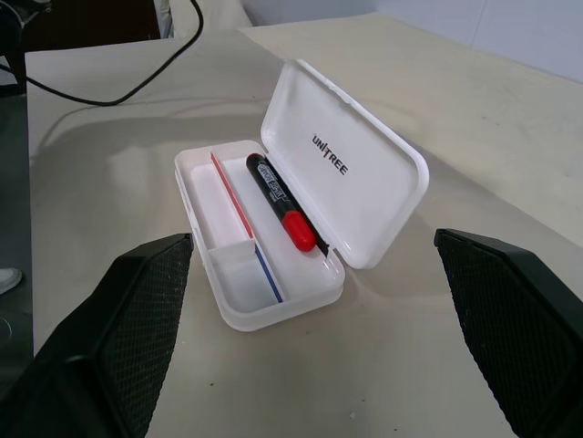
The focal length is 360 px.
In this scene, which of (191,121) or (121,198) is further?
(191,121)

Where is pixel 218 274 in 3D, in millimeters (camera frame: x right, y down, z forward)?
(-49, 40, 258)

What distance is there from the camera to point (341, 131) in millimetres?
255

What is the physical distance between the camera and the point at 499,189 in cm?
34.8

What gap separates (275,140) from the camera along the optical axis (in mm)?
335

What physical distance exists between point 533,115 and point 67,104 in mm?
604

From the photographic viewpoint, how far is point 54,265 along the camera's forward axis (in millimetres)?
261

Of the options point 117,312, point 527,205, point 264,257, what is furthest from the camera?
point 527,205

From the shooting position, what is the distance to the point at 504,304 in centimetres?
7.1

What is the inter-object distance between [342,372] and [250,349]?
2.16 inches

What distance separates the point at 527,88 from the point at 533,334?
61.9 centimetres

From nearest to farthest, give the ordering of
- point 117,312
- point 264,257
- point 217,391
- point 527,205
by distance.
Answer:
1. point 117,312
2. point 217,391
3. point 264,257
4. point 527,205

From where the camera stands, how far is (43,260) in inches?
10.42

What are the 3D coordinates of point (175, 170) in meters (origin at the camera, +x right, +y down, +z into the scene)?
(-0.104, -0.045, 0.335)

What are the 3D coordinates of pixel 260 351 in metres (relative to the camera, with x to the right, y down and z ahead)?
(-0.016, 0.080, 0.215)

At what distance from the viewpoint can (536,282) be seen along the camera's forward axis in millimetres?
66

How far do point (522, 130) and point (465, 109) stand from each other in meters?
0.075

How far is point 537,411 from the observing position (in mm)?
62

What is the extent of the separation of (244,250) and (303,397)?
0.111 meters

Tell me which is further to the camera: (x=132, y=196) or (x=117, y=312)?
(x=132, y=196)

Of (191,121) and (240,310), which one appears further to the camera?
(191,121)

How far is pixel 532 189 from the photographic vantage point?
13.72 inches
